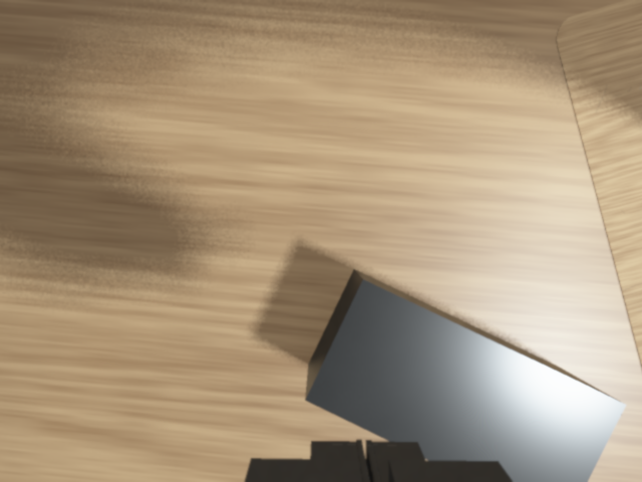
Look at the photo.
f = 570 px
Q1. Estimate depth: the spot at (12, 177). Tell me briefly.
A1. The spot at (12, 177) lies at roughly 322mm from the camera.

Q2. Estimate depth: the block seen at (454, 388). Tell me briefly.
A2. The block seen at (454, 388) lies at roughly 255mm from the camera.

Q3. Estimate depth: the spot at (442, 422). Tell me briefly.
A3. The spot at (442, 422) lies at roughly 255mm from the camera.

